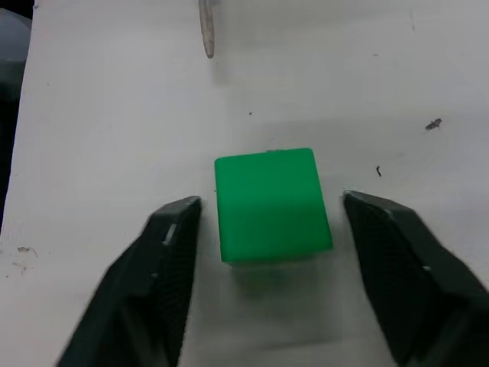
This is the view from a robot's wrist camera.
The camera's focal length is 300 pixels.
Question: Tell me the width of the lime green block in the real world.
Answer: approximately 30 mm

Question: Depth to the lime green block, please.
Answer: approximately 84 mm

